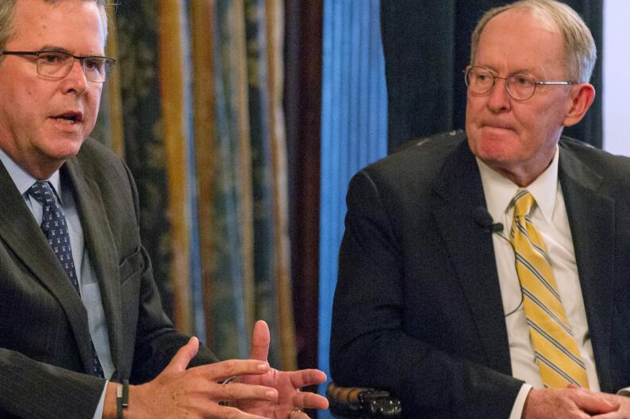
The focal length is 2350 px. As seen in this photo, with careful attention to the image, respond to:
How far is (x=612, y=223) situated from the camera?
18.6 ft

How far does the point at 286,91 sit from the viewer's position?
7.76m

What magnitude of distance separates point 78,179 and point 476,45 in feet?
4.68

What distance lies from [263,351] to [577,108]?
1.68 m

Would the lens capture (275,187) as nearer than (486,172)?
No

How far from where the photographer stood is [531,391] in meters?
5.10

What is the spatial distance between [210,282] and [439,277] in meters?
1.94

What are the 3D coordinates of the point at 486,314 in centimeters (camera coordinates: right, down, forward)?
(39, 24, 534)

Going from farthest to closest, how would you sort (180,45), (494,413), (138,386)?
(180,45) > (494,413) > (138,386)

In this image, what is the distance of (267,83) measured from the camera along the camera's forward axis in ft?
24.3

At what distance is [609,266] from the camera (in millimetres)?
5546

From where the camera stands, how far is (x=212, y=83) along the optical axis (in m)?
7.15

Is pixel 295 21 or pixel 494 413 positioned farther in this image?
pixel 295 21

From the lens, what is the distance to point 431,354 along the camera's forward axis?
5.23 meters

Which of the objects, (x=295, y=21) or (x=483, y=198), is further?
(x=295, y=21)

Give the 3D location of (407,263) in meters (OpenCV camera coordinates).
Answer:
(0.21, 0.13, 5.46)

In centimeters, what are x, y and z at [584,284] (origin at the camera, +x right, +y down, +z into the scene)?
(63, 18, 549)

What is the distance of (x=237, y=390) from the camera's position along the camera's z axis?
3.91 metres

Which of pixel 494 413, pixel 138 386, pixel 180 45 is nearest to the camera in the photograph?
pixel 138 386

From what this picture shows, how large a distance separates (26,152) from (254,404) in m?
0.64

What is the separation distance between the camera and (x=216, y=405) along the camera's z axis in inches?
155

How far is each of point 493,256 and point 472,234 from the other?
0.26 feet

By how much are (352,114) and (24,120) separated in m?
3.69
